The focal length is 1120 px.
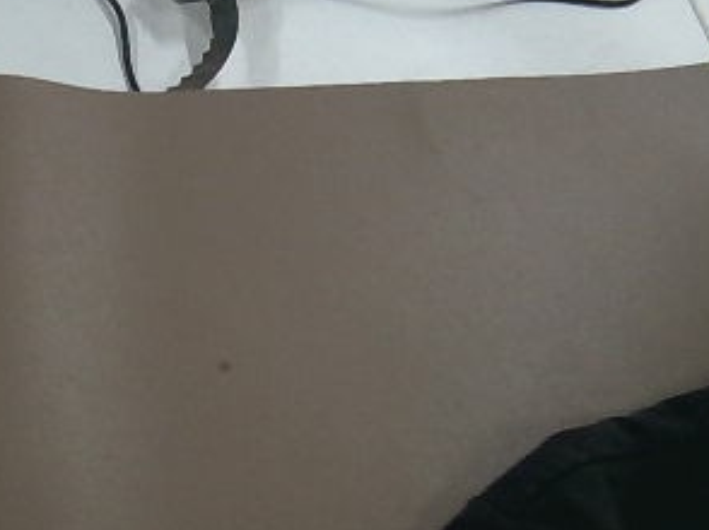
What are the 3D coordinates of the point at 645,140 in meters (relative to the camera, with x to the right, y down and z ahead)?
(0.103, -0.044, 0.416)

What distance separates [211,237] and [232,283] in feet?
0.064

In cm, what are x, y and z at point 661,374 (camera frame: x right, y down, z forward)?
(9.4, 3.4, 35.8)

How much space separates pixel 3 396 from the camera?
0.318 metres

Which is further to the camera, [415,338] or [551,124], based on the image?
[551,124]

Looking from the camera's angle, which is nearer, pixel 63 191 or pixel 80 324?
pixel 80 324

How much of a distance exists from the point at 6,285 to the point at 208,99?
0.104 m

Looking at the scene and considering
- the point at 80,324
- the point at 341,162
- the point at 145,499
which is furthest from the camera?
the point at 341,162

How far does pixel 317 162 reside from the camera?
1.277ft

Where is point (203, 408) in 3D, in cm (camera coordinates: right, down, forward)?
(-4.4, 4.2, 32.6)

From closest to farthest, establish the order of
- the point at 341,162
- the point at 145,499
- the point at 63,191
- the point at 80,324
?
the point at 145,499 < the point at 80,324 < the point at 63,191 < the point at 341,162

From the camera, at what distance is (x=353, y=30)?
23.20 inches

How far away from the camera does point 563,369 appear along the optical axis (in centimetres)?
35.3

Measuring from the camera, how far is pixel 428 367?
1.137 feet

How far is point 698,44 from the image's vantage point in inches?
24.29

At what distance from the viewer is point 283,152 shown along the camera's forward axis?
389mm

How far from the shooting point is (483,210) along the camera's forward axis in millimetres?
386

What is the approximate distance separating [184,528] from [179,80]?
0.276 m

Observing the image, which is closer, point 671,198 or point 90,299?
point 90,299

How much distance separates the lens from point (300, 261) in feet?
1.191

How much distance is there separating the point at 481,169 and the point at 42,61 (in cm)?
25.6

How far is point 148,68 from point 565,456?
31.9 cm

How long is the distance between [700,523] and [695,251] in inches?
4.05
